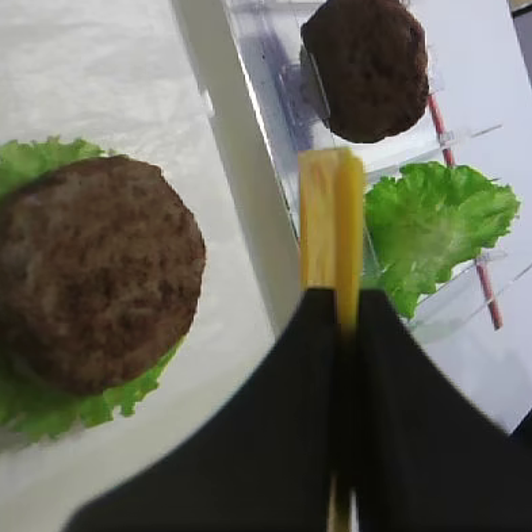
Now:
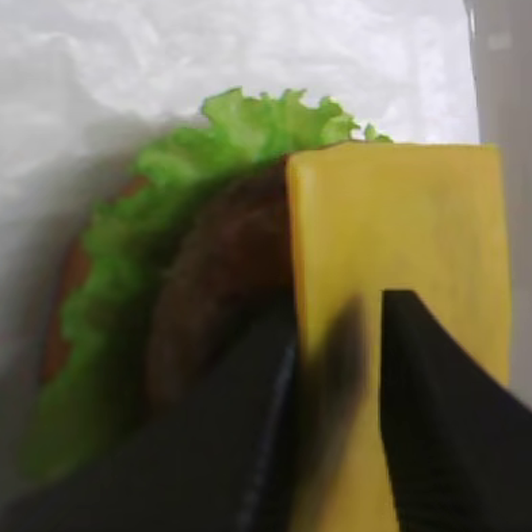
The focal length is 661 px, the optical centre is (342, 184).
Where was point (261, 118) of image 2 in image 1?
[34, 154]
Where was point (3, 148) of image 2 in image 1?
out of view
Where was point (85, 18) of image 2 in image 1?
out of view
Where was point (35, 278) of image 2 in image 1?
out of view
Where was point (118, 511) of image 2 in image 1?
on the gripper
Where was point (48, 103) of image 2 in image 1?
out of view
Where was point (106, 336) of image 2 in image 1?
out of view
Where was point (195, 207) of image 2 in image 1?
out of view
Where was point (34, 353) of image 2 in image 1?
out of view
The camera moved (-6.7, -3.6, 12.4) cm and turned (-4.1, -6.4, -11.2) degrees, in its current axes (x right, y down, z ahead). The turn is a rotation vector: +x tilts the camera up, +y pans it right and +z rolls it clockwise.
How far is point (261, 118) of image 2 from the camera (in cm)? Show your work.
Match in image 1: (34, 154)
Lens distortion: small
Corrected for the turn = (34, 154) rotated by (4.1, 6.4, 11.2) degrees = (133, 59)
Shift in x = 133 − 261 = -128 px
Pixels from centre = 133 − 342 = -209 px
Depth = (focal length × move right − pixels from centre × move ahead) ÷ shift = (661 × (-6.7) − (-209) × 12.4) ÷ (-128) = (-4428.7 − (-2591.6)) ÷ (-128) = -1837.1 ÷ (-128) = 14.4 cm
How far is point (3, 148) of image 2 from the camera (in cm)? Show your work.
Match in image 1: out of view, so can't triangulate
Depth ≈ 13.2 cm
